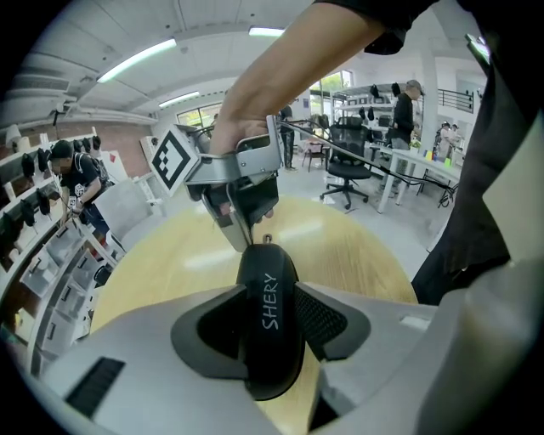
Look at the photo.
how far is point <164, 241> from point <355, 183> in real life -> 2.568m
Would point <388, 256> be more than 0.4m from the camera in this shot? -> nope
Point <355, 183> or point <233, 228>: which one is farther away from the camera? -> point <355, 183>
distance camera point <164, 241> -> 0.256m
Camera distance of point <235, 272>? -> 0.182m
